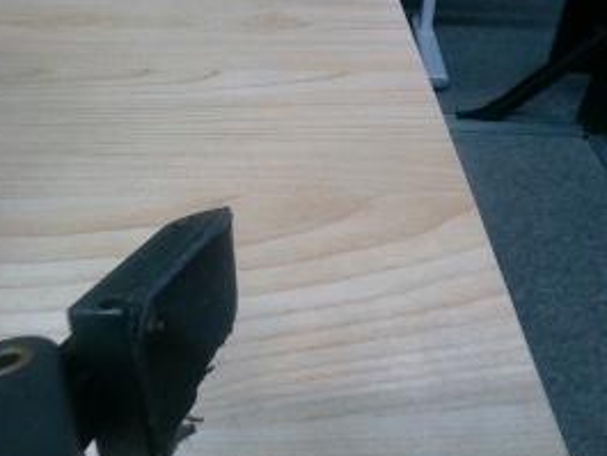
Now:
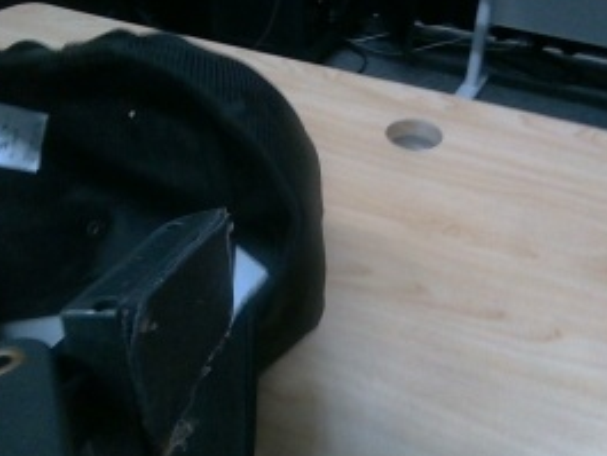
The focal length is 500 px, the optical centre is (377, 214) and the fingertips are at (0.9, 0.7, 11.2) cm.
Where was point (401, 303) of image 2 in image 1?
[10, 86]
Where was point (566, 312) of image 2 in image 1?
[225, 56]
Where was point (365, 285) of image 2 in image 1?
out of view
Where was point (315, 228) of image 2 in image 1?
out of view
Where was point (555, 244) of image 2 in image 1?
[214, 13]
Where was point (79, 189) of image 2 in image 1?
out of view
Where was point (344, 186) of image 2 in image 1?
out of view
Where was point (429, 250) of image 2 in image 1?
[53, 41]
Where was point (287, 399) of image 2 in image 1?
out of view
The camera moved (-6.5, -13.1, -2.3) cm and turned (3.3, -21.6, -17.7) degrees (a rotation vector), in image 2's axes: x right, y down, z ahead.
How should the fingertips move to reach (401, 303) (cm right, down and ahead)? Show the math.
Match in image 1: (10, 86)
Lens distortion: small
Without the rotation = (10, 86) rotated by (-3.3, 21.6, 17.7) degrees = (287, 72)
Disparity in y = 72 - 303 = -231 px
Pixels from centre = 72 - 214 = -142 px
Depth = (focal length * move down - pixels from centre * move ahead) / disparity = (500 * (-13.1) - (-142) * (-2.3)) / (-231) = (-6550 - 326.6) / (-231) = -6876.6 / (-231) = 29.8 cm
Right of the camera = (x - centre x) * depth / focal length = (401 - 377) * 29.8 / 500 = 1.4 cm
Down from the camera = (y - centre y) * depth / focal length = (303 - 214) * 29.8 / 500 = 5.3 cm
Offset = (right, down, depth) - fingertips = (1.4, 5.3, 29.8) - (0.9, 0.7, 11.2) = (0.5, 4.6, 18.6) cm
Is that point where the fingertips would close? no
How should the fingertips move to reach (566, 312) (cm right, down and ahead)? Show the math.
Match in image 1: (225, 56)
Lens distortion: small
Without the rotation = (225, 56) rotated by (-3.3, 21.6, 17.7) degrees = (464, 82)
Disparity in y = 82 - 312 = -230 px
Pixels from centre = 82 - 214 = -132 px
Depth = (focal length * move down - pixels from centre * move ahead) / disparity = (500 * (-13.1) - (-132) * (-2.3)) / (-230) = (-6550 - 303.6) / (-230) = -6853.6 / (-230) = 29.8 cm
Right of the camera = (x - centre x) * depth / focal length = (566 - 377) * 29.8 / 500 = 11.3 cm
Down from the camera = (y - centre y) * depth / focal length = (312 - 214) * 29.8 / 500 = 5.8 cm
Offset = (right, down, depth) - fingertips = (11.3, 5.8, 29.8) - (0.9, 0.7, 11.2) = (10.4, 5.1, 18.6) cm
Is that point where the fingertips would close? no
